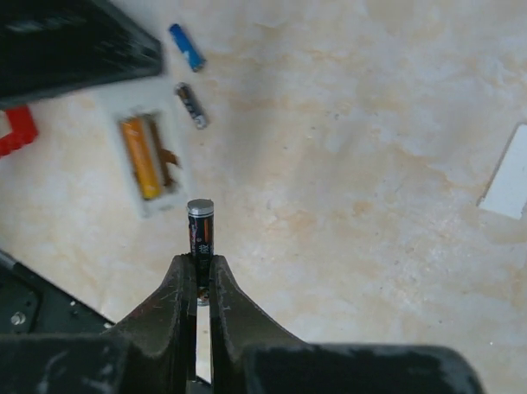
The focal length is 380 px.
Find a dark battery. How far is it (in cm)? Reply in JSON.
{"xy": [196, 110], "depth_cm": 31.5}
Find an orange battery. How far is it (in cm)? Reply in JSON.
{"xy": [135, 129], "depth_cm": 16.9}
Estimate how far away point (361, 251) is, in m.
0.296
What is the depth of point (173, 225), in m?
0.343
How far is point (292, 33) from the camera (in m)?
0.289
